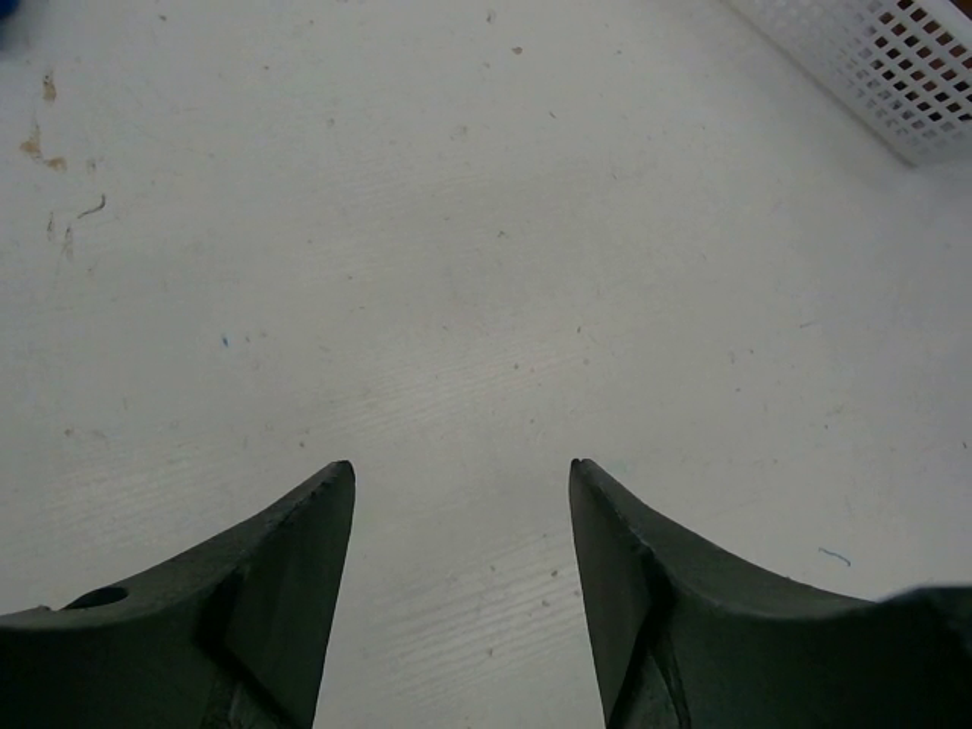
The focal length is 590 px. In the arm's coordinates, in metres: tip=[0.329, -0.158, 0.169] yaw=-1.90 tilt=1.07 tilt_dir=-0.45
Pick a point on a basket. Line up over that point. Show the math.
Basket: at (892, 56)
Spot straight below the gripper: (404, 484)
Error right in the picture ≈ 0.293 m
Error up in the picture ≈ 0.268 m
Picture right, in the arm's axes = (cos(yaw), sin(yaw)) = (cos(-1.90), sin(-1.90)) = (-0.323, -0.946)
Picture up, in the arm's axes = (-sin(yaw), cos(yaw)) = (0.946, -0.323)
Move = error right * picture right + error up * picture up = 0.293 * (-0.323, -0.946) + 0.268 * (0.946, -0.323) = (0.159, -0.364) m
New position = tip + move = (0.329, -0.158) + (0.159, -0.364) = (0.488, -0.522) m
Length of the move = sqrt(0.159^2 + (-0.364)^2) = 0.397 m
Lined up before moving (within 0.02 m)? 0.397 >= 0.02, so no
